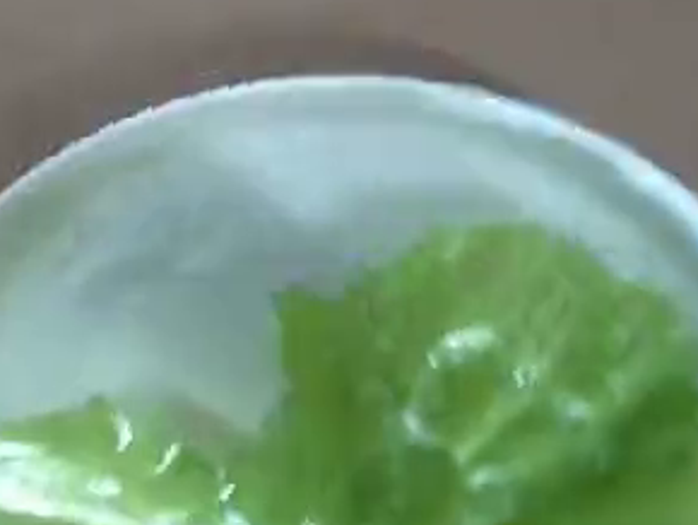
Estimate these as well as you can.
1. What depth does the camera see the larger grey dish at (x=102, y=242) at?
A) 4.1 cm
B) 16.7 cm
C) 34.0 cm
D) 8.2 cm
B
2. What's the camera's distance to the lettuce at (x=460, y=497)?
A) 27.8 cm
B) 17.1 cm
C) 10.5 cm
B
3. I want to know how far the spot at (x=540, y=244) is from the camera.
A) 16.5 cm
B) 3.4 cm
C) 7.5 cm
A
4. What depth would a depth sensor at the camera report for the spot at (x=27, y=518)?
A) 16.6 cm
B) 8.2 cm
A
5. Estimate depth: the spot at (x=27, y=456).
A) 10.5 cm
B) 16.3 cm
B
